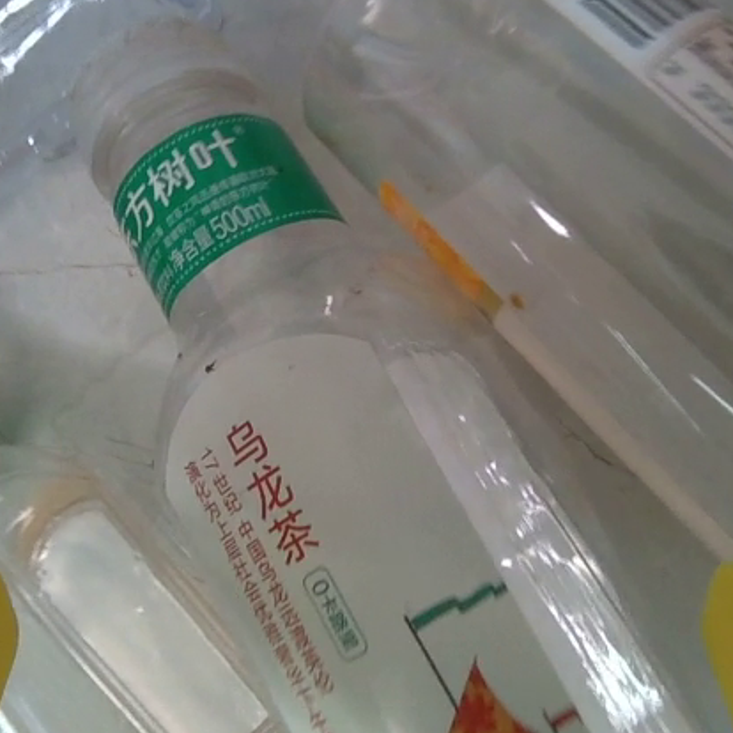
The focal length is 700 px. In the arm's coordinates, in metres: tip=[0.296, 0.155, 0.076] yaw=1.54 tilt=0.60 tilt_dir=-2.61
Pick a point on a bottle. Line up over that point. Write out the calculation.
Bottle: pixel (130, 673)
Going straight down, the gripper lands at: (455, 510)
Offset right in the picture ≈ -0.089 m
Offset up in the picture ≈ -0.049 m
Picture right, in the arm's axes = (cos(yaw), sin(yaw)) = (cos(1.54), sin(1.54)) = (0.031, 1.000)
Picture up, in the arm's axes = (-sin(yaw), cos(yaw)) = (-1.000, 0.031)
Move = offset right × picture right + offset up × picture up = -0.089 × (0.031, 1.000) + (-0.049) × (-1.000, 0.031) = (0.046, -0.091) m
Target = tip + move = (0.296, 0.155) + (0.046, -0.091) = (0.342, 0.064) m
Distance to move = √(0.046² + (-0.091)²) = 0.102 m
Lined up before the move (within 0.02 m)? 0.102 ≥ 0.02, so no
